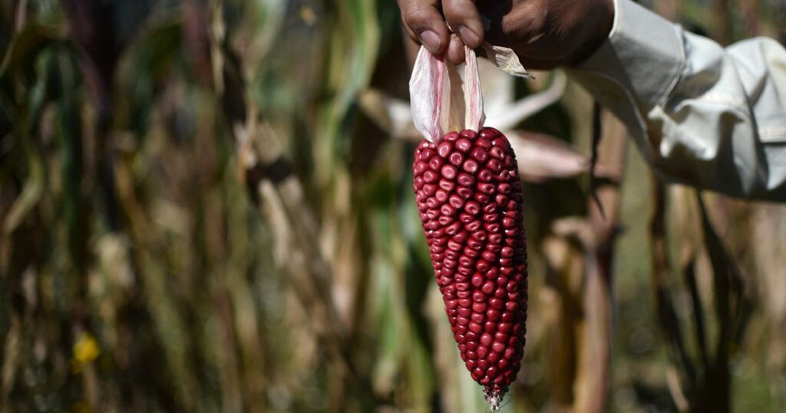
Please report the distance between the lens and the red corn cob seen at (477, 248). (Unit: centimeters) It's about 60.8 cm away.
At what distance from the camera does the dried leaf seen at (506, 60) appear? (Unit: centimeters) It's roughly 63.7 cm from the lens.
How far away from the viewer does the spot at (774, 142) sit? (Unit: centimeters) Depth: 84.1 cm.
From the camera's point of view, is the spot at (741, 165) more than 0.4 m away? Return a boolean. true
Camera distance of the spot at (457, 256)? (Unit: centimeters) That's 61.2 cm.
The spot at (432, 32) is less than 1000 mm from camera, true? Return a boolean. true
